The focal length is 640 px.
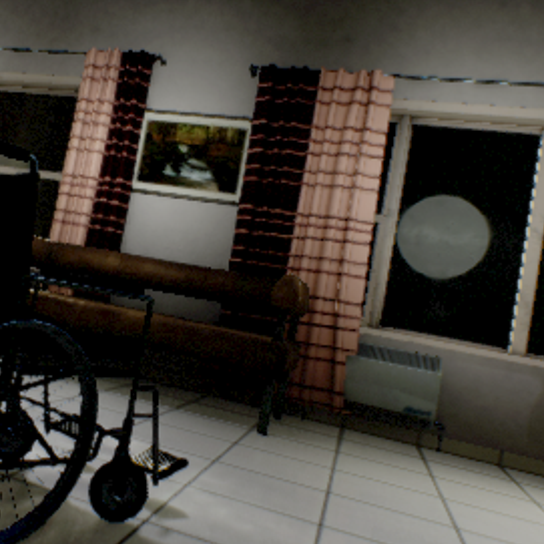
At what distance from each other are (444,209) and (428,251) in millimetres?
332

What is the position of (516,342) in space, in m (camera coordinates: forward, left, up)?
(4.93, -1.61, -0.47)

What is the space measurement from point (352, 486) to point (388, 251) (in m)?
2.34

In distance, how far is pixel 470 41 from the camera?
16.5 feet

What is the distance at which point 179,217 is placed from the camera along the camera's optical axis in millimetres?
5173

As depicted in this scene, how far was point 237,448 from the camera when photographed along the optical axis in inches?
132

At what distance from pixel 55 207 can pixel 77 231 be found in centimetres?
53

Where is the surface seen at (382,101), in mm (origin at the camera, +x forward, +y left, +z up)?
(4930, -753, 1257)

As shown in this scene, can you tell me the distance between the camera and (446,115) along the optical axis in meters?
5.04

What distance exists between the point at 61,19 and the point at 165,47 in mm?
1071

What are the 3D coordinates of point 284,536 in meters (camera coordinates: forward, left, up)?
(2.18, -0.02, -0.86)

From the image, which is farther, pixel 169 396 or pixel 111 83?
pixel 111 83

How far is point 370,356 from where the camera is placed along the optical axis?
4.81m

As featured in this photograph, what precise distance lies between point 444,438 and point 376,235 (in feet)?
4.88

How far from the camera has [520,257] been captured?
5019mm

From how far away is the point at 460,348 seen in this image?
4741 millimetres

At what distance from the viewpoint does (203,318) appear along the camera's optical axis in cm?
508

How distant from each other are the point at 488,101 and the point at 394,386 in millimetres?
2129

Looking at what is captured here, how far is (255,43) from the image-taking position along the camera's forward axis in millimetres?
5216

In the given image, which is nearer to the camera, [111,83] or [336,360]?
[336,360]
